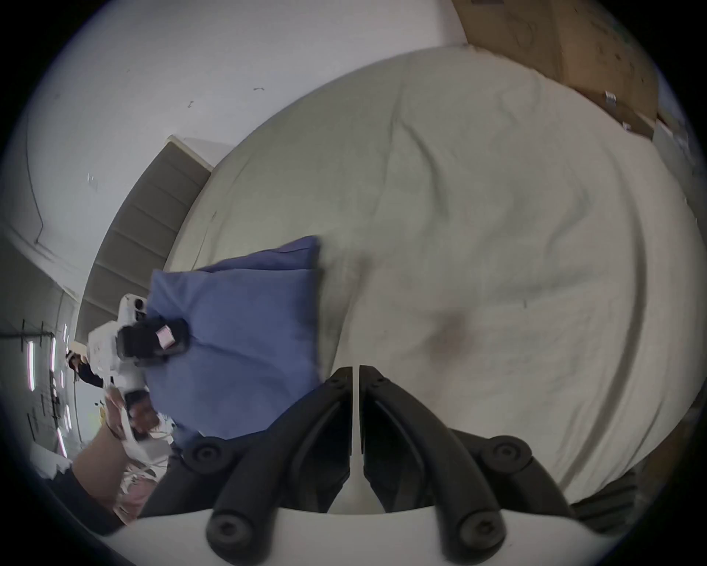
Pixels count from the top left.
Operator: For the spot at 216,199 and the spot at 432,117, whose distance to the camera is larger?
A. the spot at 432,117
B. the spot at 216,199
Robot: B
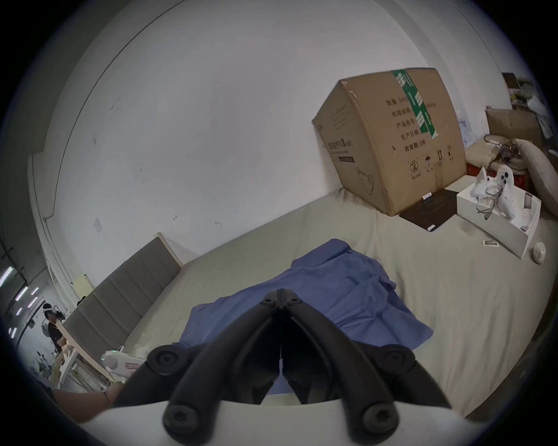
Operator: For the spot at 246,278 and the spot at 279,167, whose distance to the camera is larger?
A. the spot at 246,278
B. the spot at 279,167
Robot: B
